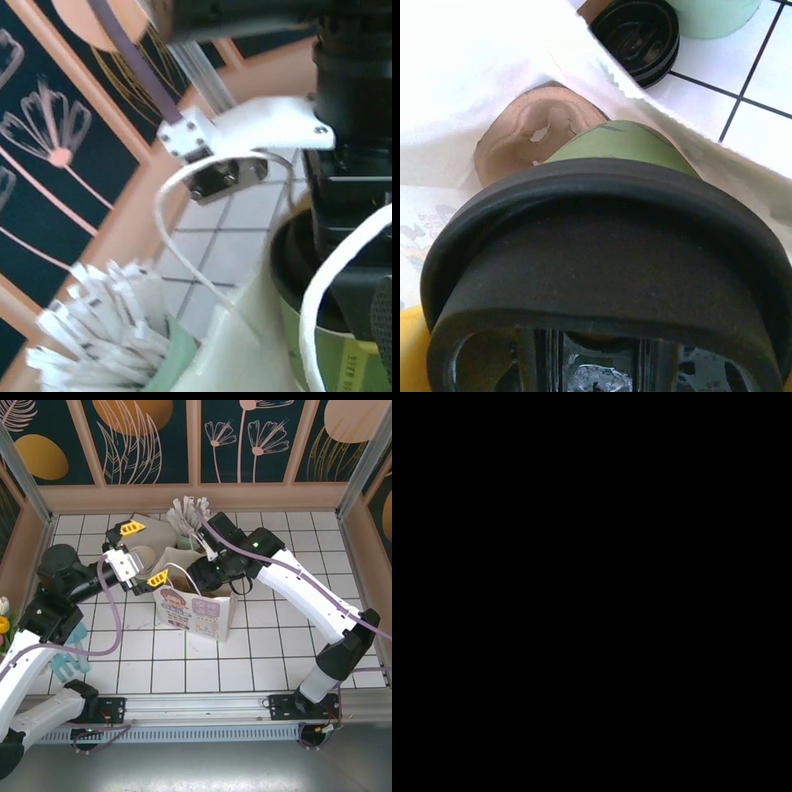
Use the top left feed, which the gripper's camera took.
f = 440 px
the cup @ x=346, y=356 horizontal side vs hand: Right
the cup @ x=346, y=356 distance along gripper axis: 82 mm
